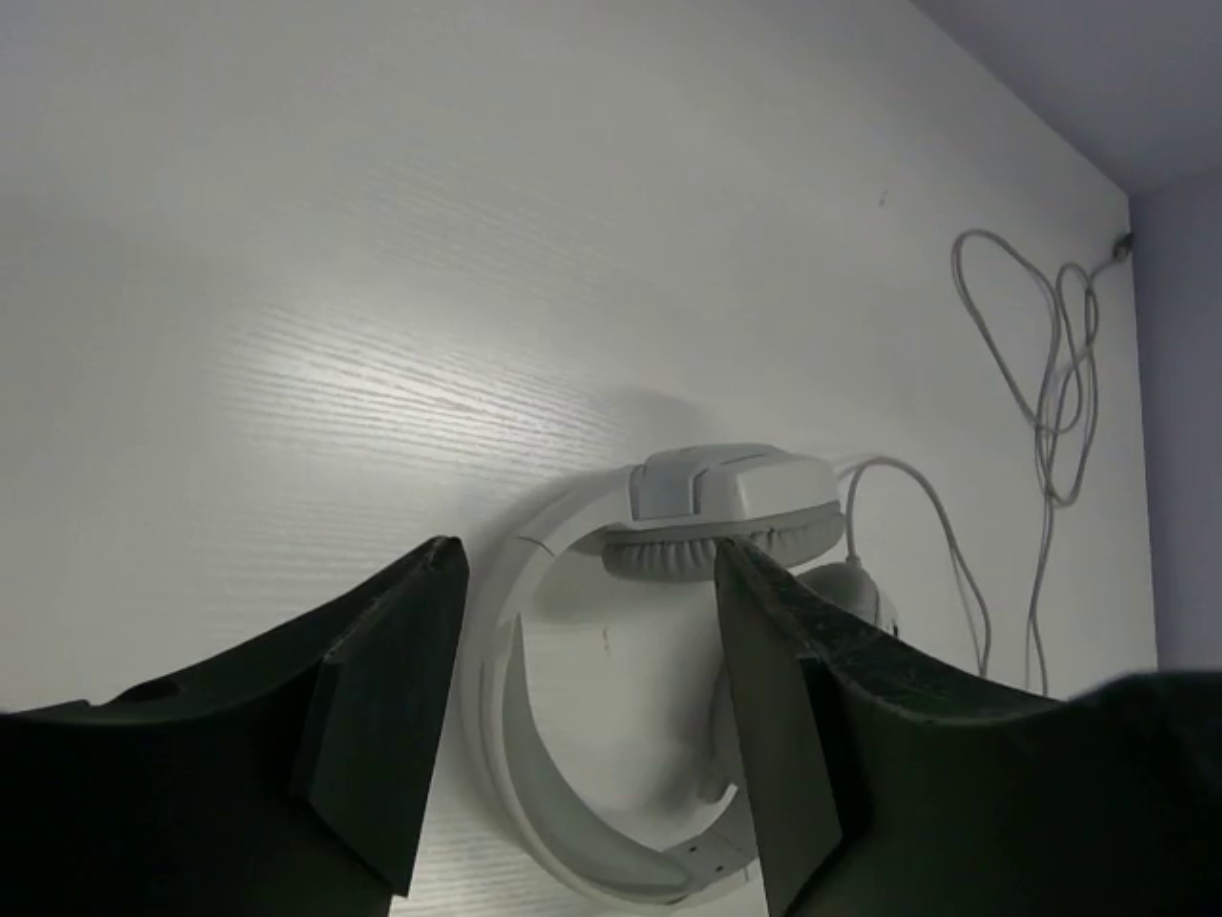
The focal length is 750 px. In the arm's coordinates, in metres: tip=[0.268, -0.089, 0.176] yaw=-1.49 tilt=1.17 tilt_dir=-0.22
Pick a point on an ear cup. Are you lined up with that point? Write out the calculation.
Ear cup: at (663, 554)
Spot straight below the gripper: (344, 578)
Offset right in the image ≈ 0.107 m
Offset up in the image ≈ 0.009 m
Image right, in the arm's axes = (cos(yaw), sin(yaw)) = (cos(-1.49), sin(-1.49)) = (0.081, -0.997)
Image up, in the arm's axes = (-sin(yaw), cos(yaw)) = (0.997, 0.081)
Move = offset right × image right + offset up × image up = 0.107 × (0.081, -0.997) + 0.009 × (0.997, 0.081) = (0.018, -0.106) m
Goal = tip + move = (0.268, -0.089) + (0.018, -0.106) = (0.286, -0.195) m
Distance to move = √(0.018² + (-0.106)²) = 0.108 m
Lined up (within 0.02 m)? 0.108 ≥ 0.02, so no
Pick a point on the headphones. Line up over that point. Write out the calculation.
Headphones: at (659, 514)
Spot straight below the gripper: (344, 578)
Offset right in the image ≈ 0.104 m
Offset up in the image ≈ 0.025 m
Image right, in the arm's axes = (cos(yaw), sin(yaw)) = (cos(-1.49), sin(-1.49)) = (0.081, -0.997)
Image up, in the arm's axes = (-sin(yaw), cos(yaw)) = (0.997, 0.081)
Move = offset right × image right + offset up × image up = 0.104 × (0.081, -0.997) + 0.025 × (0.997, 0.081) = (0.033, -0.102) m
Goal = tip + move = (0.268, -0.089) + (0.033, -0.102) = (0.301, -0.191) m
Distance to move = √(0.033² + (-0.102)²) = 0.107 m
Lined up before moving (within 0.02 m)? 0.107 ≥ 0.02, so no
